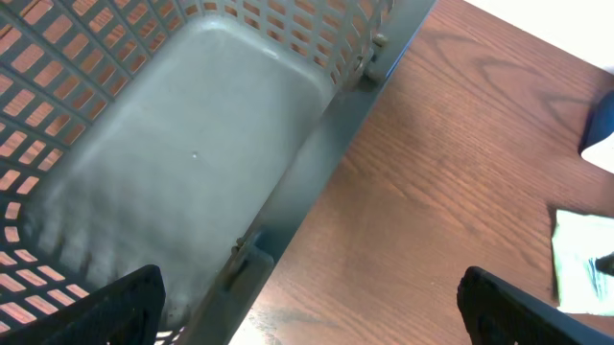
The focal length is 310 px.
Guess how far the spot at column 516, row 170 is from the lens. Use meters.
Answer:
0.442
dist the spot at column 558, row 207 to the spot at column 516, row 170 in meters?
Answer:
0.076
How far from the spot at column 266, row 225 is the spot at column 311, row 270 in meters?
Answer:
0.276
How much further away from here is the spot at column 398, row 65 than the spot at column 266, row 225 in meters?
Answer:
0.339
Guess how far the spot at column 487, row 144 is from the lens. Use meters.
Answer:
0.449
